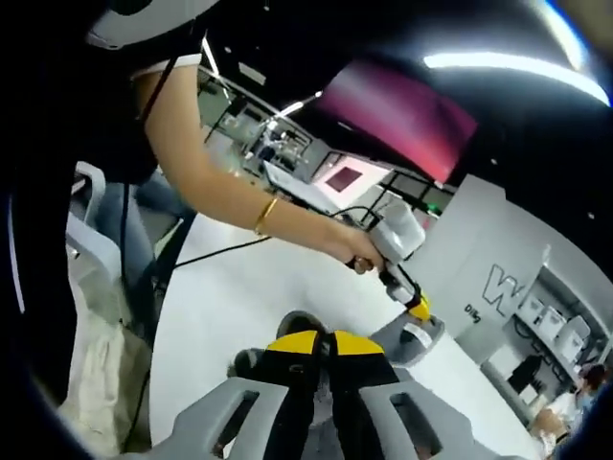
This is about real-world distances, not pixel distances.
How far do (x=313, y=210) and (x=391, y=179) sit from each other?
445.3 cm

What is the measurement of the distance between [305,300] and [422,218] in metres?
3.808

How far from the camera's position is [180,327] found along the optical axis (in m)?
0.150

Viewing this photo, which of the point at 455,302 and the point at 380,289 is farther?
the point at 455,302

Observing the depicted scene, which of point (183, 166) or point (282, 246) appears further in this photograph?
point (282, 246)

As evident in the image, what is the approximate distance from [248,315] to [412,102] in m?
0.809

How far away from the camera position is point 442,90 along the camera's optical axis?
0.506 metres

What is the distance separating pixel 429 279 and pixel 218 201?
109.00 inches

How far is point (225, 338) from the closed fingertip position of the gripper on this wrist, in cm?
13.1

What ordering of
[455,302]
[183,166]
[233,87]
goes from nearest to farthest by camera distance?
[183,166] < [455,302] < [233,87]

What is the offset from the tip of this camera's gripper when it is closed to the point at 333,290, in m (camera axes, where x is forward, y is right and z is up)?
(0.337, 0.024, -0.066)

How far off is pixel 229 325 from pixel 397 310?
23.37 inches

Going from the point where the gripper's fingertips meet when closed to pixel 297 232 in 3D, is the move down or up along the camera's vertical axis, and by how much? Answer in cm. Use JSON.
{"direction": "up", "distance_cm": 6.5}

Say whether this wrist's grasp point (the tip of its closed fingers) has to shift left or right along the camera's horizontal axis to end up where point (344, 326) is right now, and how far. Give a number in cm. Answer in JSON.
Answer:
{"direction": "right", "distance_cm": 3.6}

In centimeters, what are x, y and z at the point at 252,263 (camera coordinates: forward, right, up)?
(34.8, -11.9, -4.3)

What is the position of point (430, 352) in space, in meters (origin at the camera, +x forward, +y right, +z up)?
(0.477, 0.339, -0.343)

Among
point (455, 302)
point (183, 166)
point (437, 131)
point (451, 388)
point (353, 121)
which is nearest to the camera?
point (183, 166)

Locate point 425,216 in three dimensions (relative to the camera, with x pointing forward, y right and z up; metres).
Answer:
(3.499, 2.053, 0.443)

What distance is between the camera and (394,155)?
626mm

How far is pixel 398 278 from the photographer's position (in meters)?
0.281

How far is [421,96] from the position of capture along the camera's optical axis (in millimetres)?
543

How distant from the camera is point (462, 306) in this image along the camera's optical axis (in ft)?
6.634

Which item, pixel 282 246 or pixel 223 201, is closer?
pixel 223 201

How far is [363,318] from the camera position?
0.431 m

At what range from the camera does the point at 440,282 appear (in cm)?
231.2

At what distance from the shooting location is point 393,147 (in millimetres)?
609

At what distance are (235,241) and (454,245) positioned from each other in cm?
276.9
